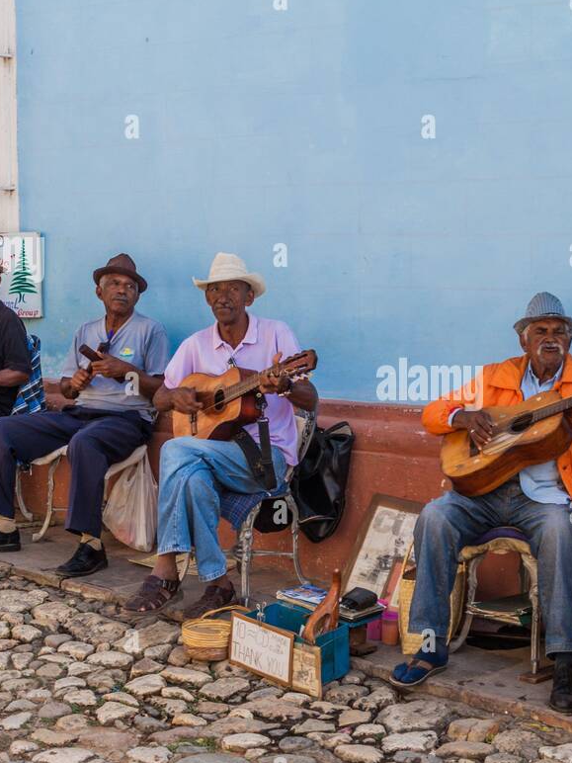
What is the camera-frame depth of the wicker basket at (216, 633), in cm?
475.8
